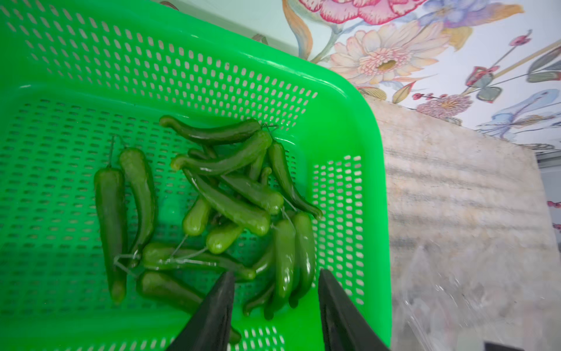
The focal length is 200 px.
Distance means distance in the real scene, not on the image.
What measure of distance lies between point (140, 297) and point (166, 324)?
0.03 meters

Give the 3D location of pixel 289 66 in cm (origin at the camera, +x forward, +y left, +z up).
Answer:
(17.4, -1.0, 8.7)

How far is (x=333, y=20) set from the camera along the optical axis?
8.57 inches

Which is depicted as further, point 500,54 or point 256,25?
point 500,54

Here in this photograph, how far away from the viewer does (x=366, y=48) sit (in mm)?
250

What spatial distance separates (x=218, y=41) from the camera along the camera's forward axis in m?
0.15

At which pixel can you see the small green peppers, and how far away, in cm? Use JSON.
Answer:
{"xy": [231, 209], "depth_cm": 17.6}

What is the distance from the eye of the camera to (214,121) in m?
0.23

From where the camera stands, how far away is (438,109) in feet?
1.21

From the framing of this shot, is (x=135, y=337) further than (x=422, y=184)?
No

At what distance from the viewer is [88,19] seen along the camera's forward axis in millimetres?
139

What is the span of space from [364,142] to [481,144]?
0.44 metres

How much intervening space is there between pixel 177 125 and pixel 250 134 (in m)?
0.07

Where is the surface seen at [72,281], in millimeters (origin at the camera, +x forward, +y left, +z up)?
(165, 173, -87)

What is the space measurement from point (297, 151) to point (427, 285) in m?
0.29

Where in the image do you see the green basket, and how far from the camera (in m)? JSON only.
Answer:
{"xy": [373, 182], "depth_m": 0.181}

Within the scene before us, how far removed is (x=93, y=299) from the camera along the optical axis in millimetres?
168

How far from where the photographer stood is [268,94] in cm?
19.7

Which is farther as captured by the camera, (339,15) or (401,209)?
(401,209)
